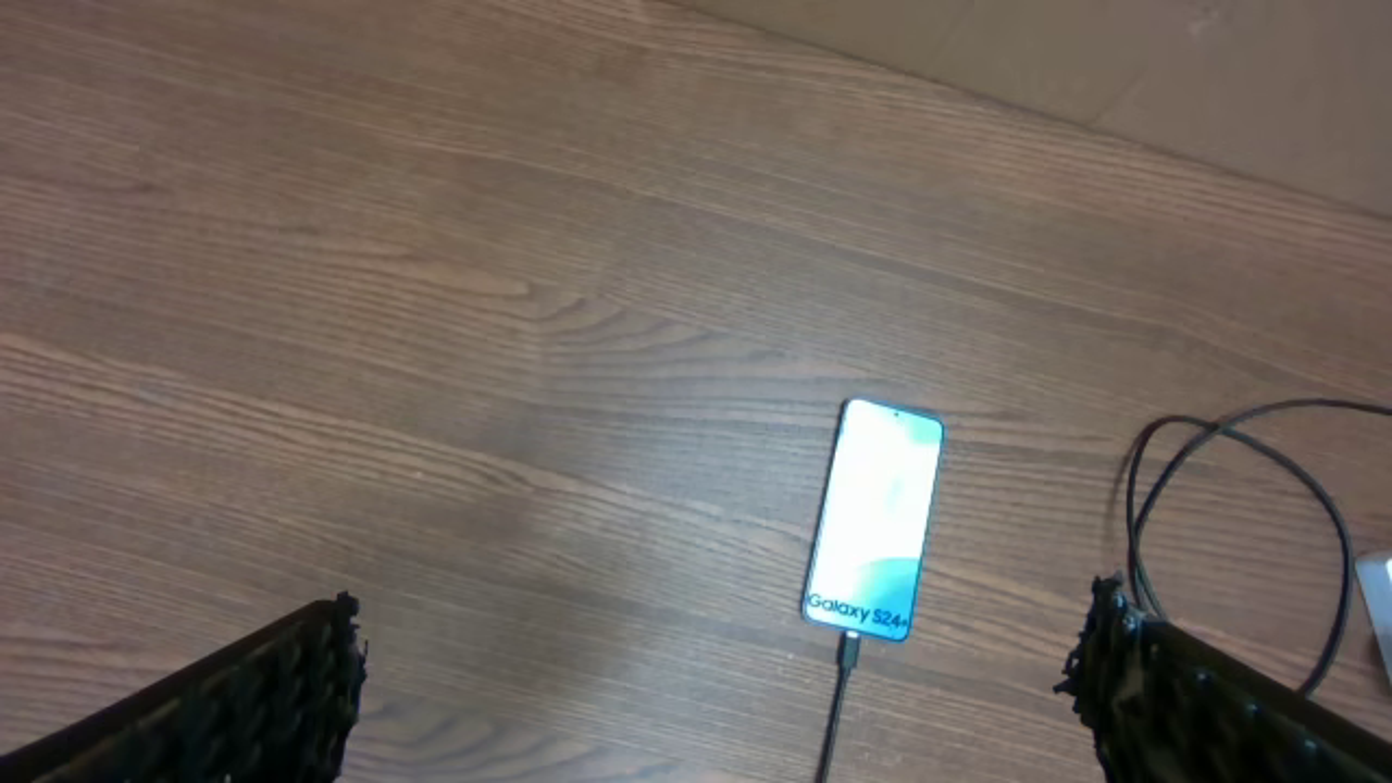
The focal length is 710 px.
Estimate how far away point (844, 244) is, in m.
0.535
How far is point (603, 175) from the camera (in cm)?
52.1
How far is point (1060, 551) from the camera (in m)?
0.510
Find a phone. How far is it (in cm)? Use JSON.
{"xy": [886, 455], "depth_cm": 49.8}
